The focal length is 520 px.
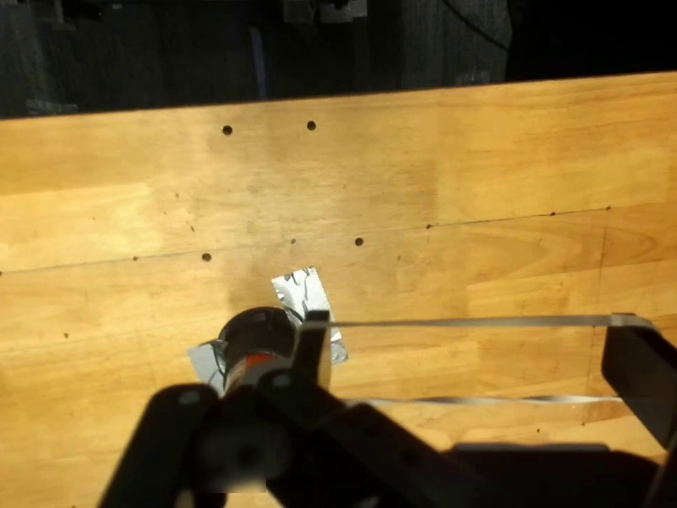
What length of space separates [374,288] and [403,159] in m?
0.147

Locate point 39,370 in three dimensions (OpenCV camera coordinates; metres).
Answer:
(-0.318, 0.124, 0.574)

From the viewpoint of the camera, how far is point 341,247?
1.819ft

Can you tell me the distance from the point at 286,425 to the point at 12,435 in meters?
0.633

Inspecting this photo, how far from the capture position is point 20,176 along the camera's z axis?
49.8cm

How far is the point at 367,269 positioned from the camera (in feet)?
1.861

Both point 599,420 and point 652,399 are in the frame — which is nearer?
point 652,399

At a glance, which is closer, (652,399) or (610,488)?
(610,488)

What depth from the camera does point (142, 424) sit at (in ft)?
0.335

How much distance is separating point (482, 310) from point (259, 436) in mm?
524

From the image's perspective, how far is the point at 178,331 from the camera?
57.4 centimetres

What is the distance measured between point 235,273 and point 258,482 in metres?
0.447

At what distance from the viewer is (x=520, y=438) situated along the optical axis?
67.7 centimetres

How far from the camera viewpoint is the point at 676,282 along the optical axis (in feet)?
2.010

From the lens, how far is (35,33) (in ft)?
4.043

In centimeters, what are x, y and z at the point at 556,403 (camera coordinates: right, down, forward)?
(28.6, 19.6, 66.1)

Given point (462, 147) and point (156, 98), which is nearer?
point (462, 147)
